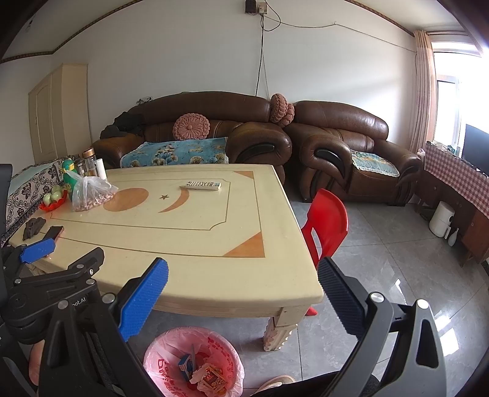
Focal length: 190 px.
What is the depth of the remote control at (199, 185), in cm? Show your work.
Physical span ~ 15.0 cm
Edge pixels: (184, 185), (221, 186)
Span in pixels = sqrt((221 - 184)**2 + (186 - 185)**2) = 37 px
Distance from the camera = focal length * physical span / span in pixels = 190 * 15.0 / 37 = 77.0 cm
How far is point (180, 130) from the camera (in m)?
1.627
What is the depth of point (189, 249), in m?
0.443
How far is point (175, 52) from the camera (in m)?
1.560
